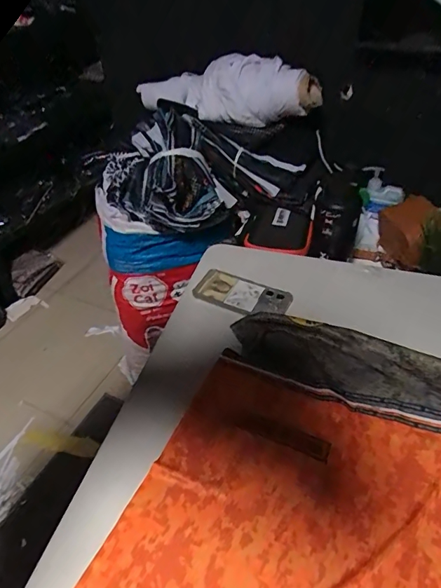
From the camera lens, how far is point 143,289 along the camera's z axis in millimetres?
1203

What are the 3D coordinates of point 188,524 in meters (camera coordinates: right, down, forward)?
(-0.037, 0.269, 0.508)

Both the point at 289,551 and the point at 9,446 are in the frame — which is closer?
the point at 289,551

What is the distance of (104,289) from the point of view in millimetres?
1913

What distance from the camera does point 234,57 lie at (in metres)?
0.976

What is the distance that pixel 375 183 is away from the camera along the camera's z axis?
3.588 ft

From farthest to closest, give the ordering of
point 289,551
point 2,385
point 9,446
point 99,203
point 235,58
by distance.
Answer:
point 2,385 > point 9,446 > point 99,203 > point 235,58 > point 289,551

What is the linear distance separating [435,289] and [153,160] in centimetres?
65.1

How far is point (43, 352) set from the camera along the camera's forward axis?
5.925 feet

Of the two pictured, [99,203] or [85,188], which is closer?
[99,203]

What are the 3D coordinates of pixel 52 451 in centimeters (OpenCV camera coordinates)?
(-55.0, 51.7, 142.8)

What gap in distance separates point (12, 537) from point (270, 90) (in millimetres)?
1349

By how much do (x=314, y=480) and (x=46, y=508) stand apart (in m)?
1.043

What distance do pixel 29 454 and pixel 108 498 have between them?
1045 millimetres

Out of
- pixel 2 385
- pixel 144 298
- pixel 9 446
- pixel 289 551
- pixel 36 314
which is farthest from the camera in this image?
pixel 36 314

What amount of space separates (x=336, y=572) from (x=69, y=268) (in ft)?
5.917

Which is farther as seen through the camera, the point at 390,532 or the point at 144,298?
the point at 144,298

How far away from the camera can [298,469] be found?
55.3 centimetres

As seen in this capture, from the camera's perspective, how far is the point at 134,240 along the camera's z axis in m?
1.107

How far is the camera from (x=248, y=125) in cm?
100.6

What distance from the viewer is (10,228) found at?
1795 mm

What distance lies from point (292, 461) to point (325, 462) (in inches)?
1.67

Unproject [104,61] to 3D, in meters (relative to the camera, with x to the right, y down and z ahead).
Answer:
(-0.353, -0.706, 1.312)
